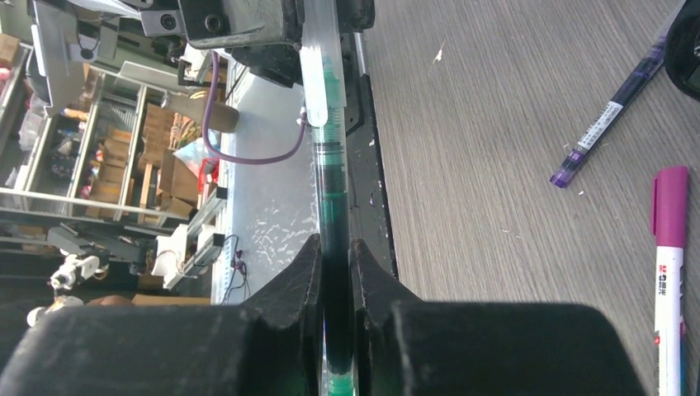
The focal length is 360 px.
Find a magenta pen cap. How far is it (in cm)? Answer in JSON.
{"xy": [669, 190], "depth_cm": 18.2}
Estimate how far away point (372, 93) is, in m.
0.434
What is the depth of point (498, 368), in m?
0.031
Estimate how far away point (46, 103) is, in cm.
63.1
